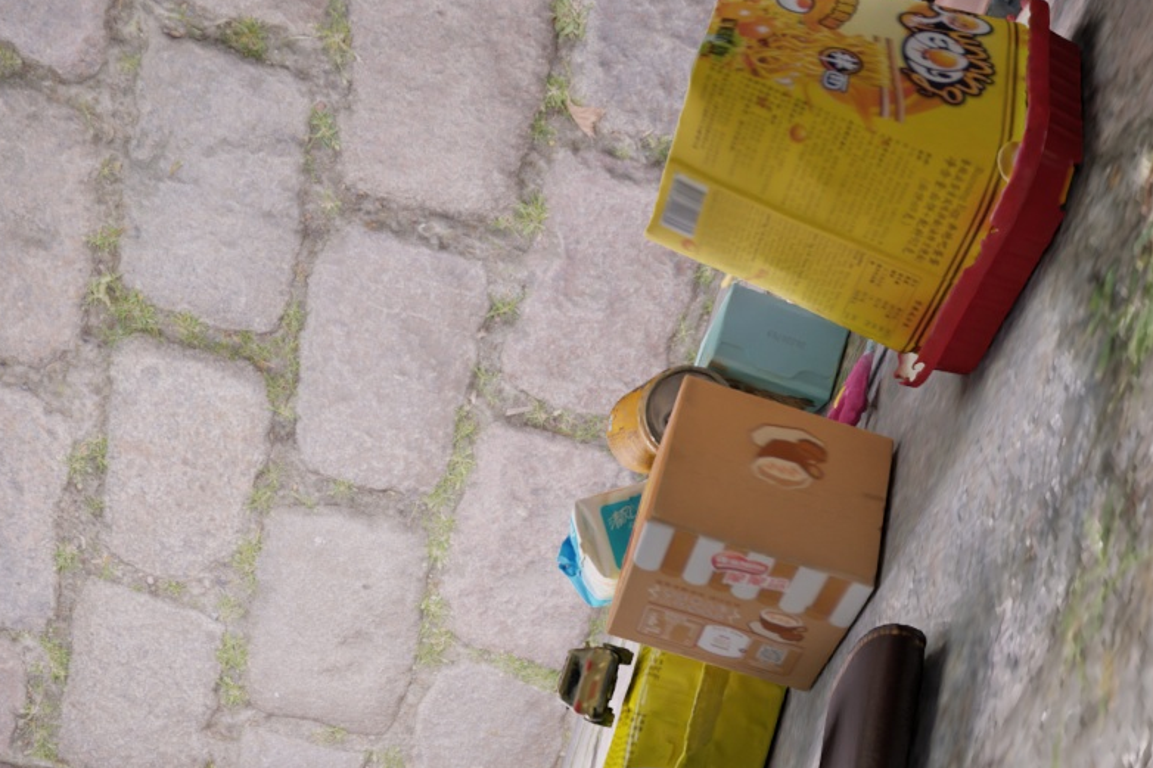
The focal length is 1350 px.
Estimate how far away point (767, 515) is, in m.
0.530
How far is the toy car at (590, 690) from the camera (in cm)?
72.5
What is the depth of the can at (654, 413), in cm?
83.5
